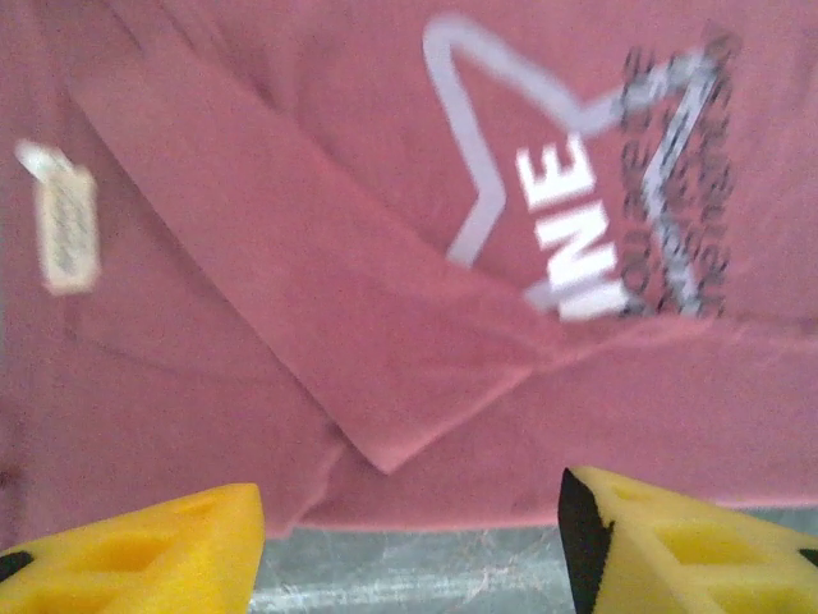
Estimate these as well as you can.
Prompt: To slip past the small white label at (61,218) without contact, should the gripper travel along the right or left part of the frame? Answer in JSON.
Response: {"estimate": "right"}

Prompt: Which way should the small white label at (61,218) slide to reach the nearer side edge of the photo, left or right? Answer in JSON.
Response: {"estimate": "left"}

